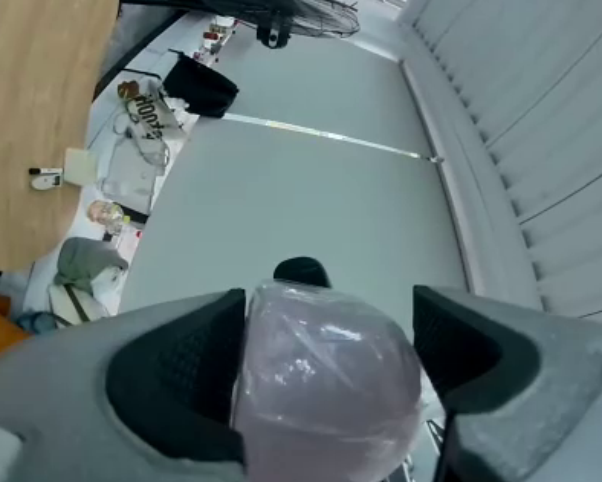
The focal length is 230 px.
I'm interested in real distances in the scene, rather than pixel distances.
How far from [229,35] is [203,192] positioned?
1813 millimetres

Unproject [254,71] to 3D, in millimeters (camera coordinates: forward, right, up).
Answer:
(1658, -461, 1437)

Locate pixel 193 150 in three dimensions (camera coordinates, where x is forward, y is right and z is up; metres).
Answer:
(1.325, -0.688, 0.527)

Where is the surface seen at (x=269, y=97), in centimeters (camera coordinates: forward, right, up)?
(160.3, -28.4, 111.8)

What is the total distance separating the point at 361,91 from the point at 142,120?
75.15 inches

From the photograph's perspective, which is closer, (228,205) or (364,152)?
(228,205)

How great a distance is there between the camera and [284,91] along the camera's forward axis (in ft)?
5.440

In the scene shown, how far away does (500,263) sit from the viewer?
1.265 m

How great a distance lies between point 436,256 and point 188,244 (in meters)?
1.531

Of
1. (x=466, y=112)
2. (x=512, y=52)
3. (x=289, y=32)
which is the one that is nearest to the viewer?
(x=289, y=32)

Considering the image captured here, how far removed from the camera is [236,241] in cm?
122.5

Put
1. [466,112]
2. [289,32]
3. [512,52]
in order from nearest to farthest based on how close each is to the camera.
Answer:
1. [289,32]
2. [512,52]
3. [466,112]

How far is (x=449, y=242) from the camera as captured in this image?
153.7cm

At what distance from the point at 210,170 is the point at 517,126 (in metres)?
2.364

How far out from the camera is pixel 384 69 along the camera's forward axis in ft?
7.153

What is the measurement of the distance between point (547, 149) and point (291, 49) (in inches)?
100.64

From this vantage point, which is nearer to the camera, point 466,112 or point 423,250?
point 423,250

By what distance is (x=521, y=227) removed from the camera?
1.314 m

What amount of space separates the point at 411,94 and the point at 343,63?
0.911 m

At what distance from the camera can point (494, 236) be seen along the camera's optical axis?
133.3 cm

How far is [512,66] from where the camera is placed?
1.113 m

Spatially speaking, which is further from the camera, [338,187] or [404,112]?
[404,112]

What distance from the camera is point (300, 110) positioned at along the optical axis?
1.620 meters
